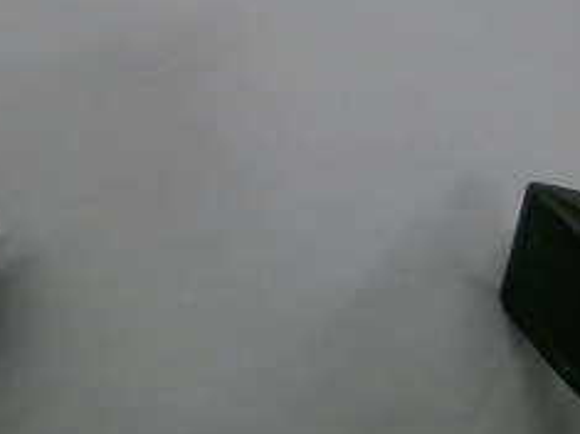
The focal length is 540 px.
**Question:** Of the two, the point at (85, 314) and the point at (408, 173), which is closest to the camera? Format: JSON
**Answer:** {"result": "point at (85, 314)"}

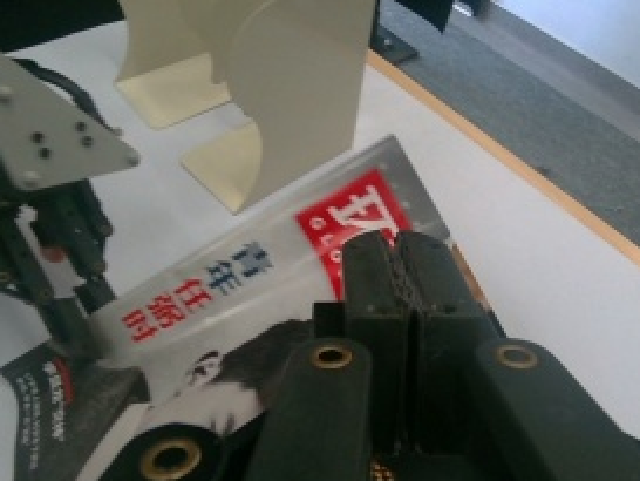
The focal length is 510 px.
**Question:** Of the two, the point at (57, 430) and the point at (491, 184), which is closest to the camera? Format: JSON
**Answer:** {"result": "point at (57, 430)"}

